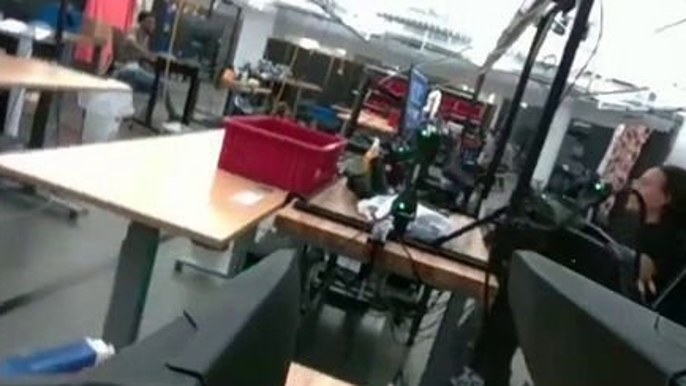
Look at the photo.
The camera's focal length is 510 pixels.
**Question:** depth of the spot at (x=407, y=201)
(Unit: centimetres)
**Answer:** It's about 184.4 cm away.

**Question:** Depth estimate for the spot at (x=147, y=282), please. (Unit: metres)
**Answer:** The depth is 1.781 m.

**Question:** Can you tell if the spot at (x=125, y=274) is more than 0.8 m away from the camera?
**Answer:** yes

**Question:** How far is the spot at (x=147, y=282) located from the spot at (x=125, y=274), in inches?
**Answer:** About 3.0 in apart.

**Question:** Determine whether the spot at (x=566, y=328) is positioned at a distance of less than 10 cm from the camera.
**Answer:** yes

